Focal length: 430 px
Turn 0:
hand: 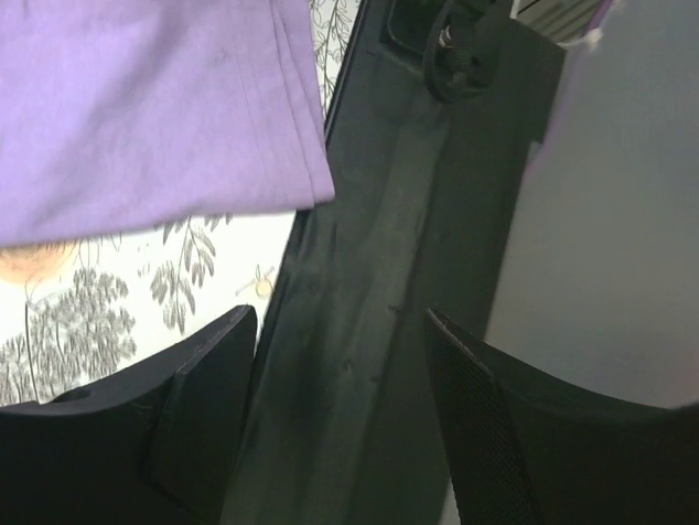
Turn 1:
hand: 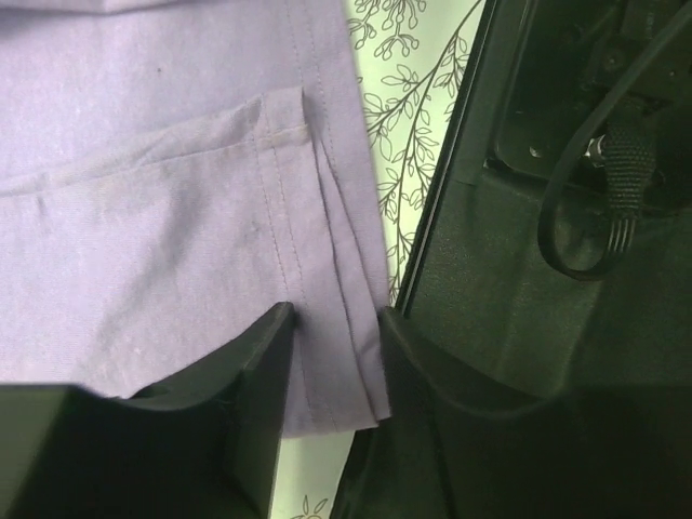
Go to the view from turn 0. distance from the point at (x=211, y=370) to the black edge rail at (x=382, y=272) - 138 mm
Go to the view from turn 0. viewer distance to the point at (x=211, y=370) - 101 mm
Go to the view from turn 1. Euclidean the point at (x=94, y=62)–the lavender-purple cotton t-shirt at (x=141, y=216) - 61 mm
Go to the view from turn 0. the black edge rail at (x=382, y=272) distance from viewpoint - 229 mm
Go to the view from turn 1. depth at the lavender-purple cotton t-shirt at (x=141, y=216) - 158 mm
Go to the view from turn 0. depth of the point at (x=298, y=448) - 212 mm
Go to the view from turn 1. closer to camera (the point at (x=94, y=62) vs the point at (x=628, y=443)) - the point at (x=628, y=443)
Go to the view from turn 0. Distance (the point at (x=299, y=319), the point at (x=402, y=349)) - 59 mm
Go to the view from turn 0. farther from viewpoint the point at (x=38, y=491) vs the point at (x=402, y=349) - the point at (x=402, y=349)
